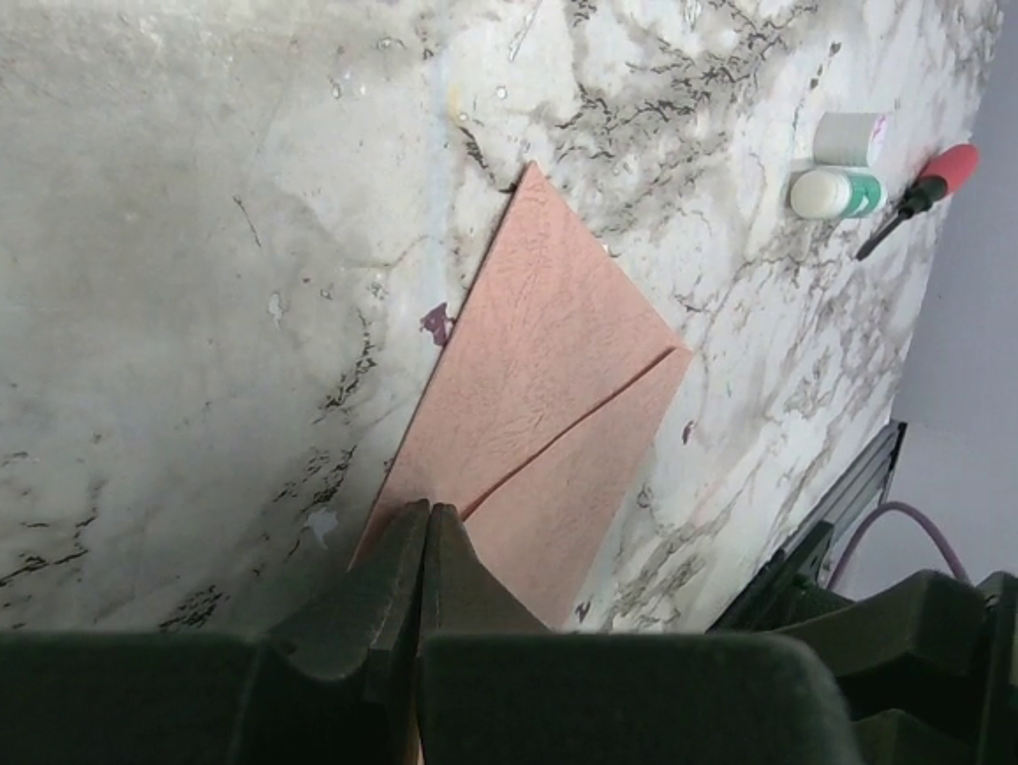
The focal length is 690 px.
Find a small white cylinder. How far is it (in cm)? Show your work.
Pixel: (848, 136)
Edges: (814, 140), (885, 140)
Size in the image = 885 - 814 = 71 px
Actual size ≈ 2.6 cm
Distance = focal length × actual size / size in the image = 690 × 2.6 / 71 = 25.3 cm
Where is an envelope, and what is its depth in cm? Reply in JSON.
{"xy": [550, 392], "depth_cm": 17.8}
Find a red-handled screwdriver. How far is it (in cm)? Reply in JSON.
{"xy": [950, 171], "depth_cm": 42.7}
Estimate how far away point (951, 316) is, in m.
0.60
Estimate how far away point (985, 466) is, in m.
0.62
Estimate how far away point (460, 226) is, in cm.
13.8
